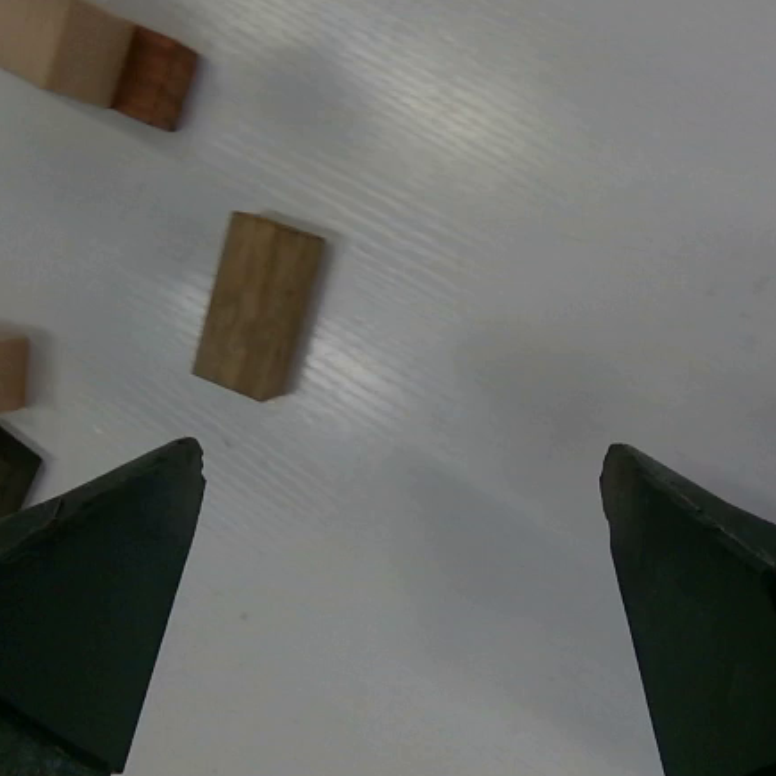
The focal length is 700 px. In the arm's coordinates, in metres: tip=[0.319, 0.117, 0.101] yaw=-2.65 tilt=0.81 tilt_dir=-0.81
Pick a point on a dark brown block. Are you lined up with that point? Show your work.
Dark brown block: at (157, 72)
Where the gripper would land if lowered straight down: (485, 399)
Offset right in the picture ≈ -0.110 m
Offset up in the picture ≈ 0.111 m
Picture right, in the arm's axes = (cos(yaw), sin(yaw)) = (cos(-2.65), sin(-2.65)) = (-0.882, -0.472)
Picture up, in the arm's axes = (-sin(yaw), cos(yaw)) = (0.472, -0.882)
Move = offset right × picture right + offset up × picture up = -0.110 × (-0.882, -0.472) + 0.111 × (0.472, -0.882) = (0.149, -0.046) m
Goal = tip + move = (0.319, 0.117) + (0.149, -0.046) = (0.468, 0.071) m
Length of the move = √(0.149² + (-0.046)²) = 0.156 m
Lined up (within 0.02 m)? 0.156 ≥ 0.02, so no
